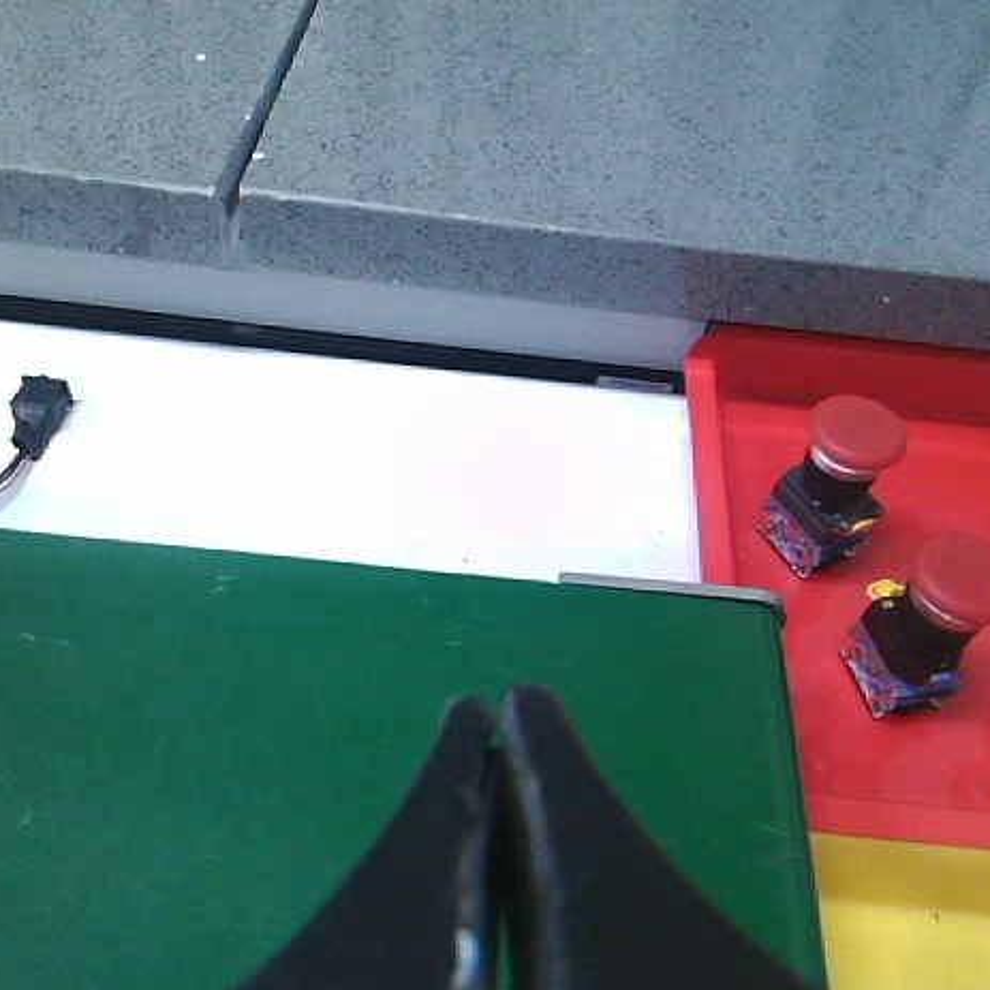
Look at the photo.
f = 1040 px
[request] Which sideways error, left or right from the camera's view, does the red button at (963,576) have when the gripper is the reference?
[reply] right
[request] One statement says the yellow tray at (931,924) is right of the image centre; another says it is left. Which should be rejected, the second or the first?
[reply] the second
